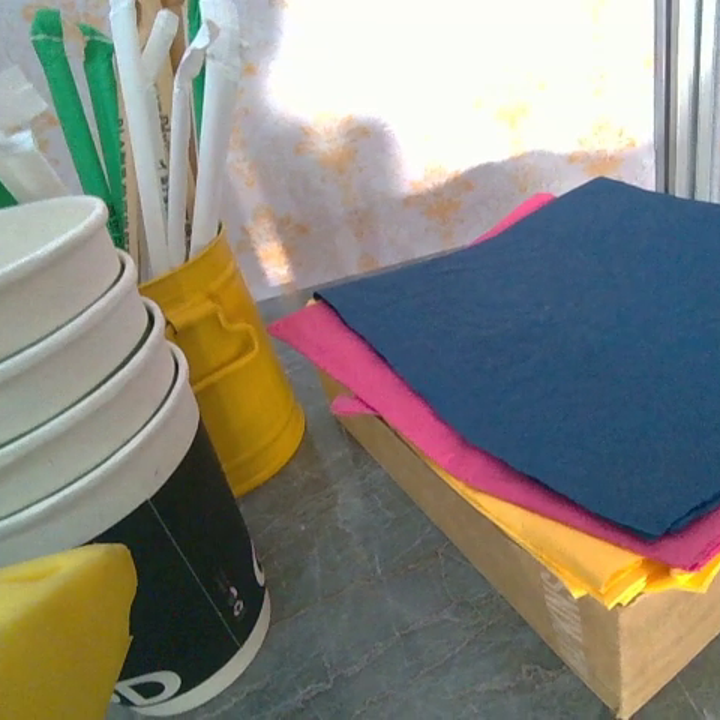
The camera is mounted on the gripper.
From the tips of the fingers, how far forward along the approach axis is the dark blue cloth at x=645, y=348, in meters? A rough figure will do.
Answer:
0.12
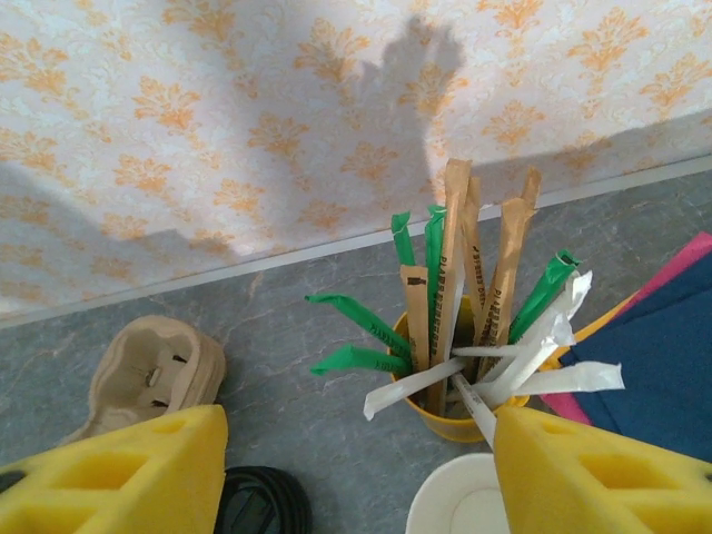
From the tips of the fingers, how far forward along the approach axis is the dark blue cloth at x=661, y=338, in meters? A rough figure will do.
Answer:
0.20
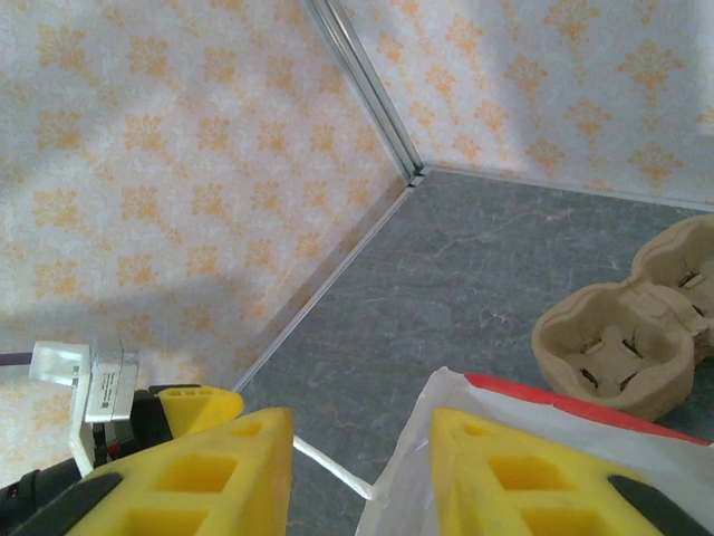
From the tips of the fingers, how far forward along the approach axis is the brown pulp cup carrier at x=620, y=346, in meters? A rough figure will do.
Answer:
0.25
